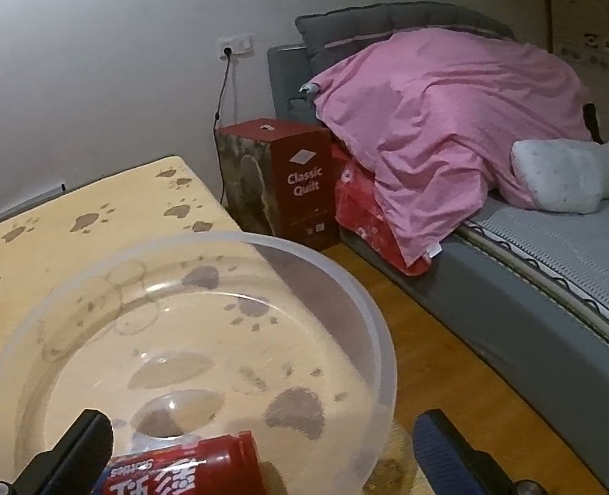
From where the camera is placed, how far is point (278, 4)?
5.226 ft

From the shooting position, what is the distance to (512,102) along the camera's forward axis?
1068 millimetres

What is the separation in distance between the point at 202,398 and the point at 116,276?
129 millimetres

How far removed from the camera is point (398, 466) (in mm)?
143

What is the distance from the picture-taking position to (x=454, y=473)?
0.076 metres

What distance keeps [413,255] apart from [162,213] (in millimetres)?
931

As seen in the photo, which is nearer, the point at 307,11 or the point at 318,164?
the point at 318,164

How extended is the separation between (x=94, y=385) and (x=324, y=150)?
134.5cm

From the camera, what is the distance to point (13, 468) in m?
0.127

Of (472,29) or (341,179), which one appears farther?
(472,29)

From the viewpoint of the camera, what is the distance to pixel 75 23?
3.933ft

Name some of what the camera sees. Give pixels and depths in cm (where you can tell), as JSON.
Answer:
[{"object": "clear plastic bowl", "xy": [359, 304]}, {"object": "red candy tube", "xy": [173, 484], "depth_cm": 11.0}]

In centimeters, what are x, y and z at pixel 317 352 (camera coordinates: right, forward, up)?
(0.8, 20.5, -5.9)

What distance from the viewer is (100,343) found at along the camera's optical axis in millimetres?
219

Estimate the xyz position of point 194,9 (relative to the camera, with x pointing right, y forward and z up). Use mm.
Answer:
(-466, 1435, 1141)

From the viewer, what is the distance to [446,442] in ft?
0.275

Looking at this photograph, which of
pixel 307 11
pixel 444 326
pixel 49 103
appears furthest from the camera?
pixel 307 11

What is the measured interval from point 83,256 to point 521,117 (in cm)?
130.0
